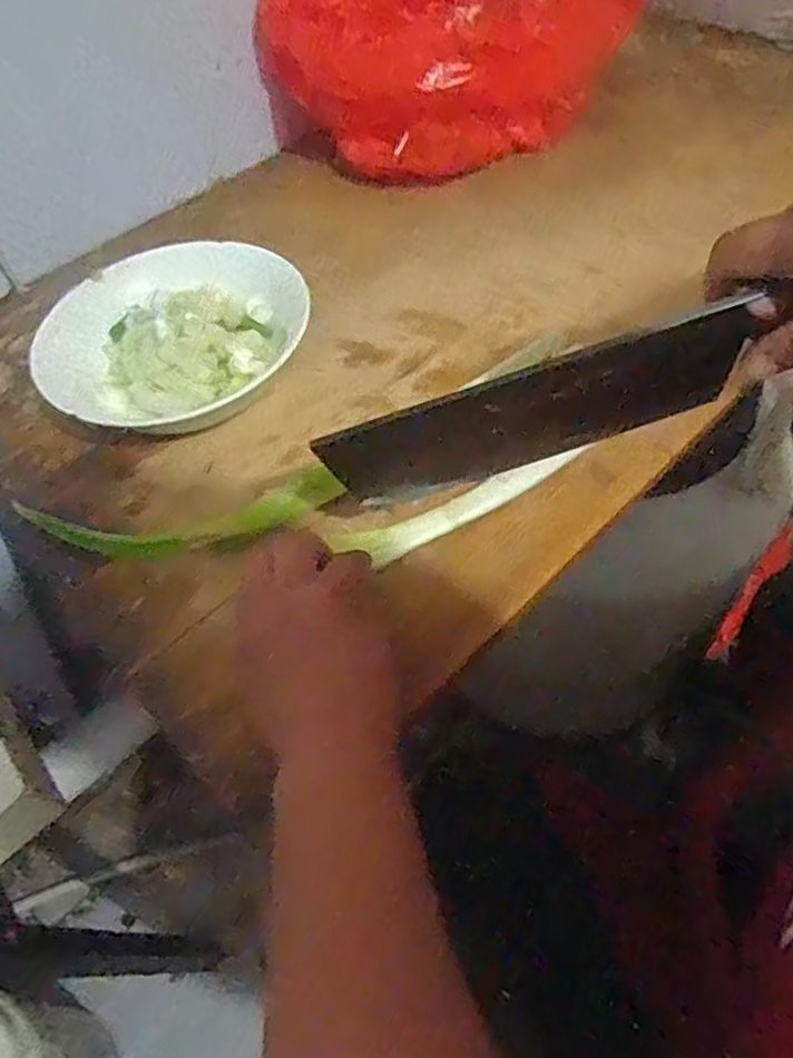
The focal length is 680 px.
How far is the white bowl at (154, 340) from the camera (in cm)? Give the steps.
Endpoints: (34, 335), (305, 335)
True size ≈ 21.7 cm
Size in pixels = 305 − 34 = 271 px
Depth = focal length × true size / size in pixels = 680 × 21.7 / 271 = 54.5 cm
